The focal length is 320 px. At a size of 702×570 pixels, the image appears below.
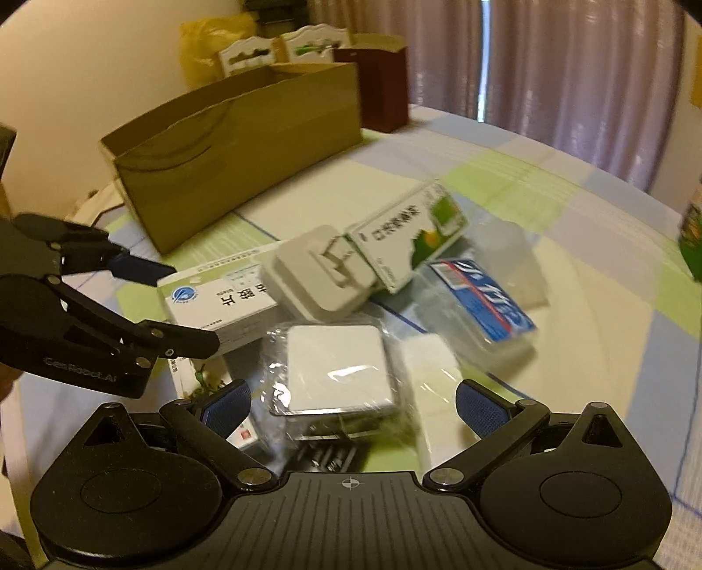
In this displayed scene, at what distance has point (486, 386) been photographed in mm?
199

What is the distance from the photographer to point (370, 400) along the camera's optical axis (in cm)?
16.0

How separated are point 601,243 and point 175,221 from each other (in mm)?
467

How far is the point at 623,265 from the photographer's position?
0.834ft

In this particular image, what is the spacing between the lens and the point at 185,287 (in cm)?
20.5

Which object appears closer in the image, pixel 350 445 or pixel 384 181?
pixel 350 445

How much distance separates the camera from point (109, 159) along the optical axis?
0.24 metres

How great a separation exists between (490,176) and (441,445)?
34.2 cm

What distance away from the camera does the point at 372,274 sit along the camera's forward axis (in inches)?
8.52

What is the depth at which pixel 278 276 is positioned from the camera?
203 mm

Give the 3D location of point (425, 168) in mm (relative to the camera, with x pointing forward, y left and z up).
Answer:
(390, -97, 174)

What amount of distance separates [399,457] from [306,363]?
78mm

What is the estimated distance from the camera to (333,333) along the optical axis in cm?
18.1

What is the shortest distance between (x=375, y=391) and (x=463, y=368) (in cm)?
7.2

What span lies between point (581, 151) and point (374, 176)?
1.19 metres

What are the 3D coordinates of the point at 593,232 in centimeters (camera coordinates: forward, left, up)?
(28.9, -27.5, 8.0)

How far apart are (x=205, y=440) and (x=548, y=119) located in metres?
1.50

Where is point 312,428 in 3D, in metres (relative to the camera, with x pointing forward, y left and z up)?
(0.160, 0.019, -0.064)

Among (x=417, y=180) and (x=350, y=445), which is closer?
(x=350, y=445)

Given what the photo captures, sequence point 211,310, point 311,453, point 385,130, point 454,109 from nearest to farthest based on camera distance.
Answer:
point 311,453 → point 211,310 → point 385,130 → point 454,109

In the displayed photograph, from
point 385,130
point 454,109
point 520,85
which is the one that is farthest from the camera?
point 454,109

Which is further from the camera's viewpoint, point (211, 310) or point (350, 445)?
point (211, 310)

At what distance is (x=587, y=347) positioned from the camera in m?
0.20
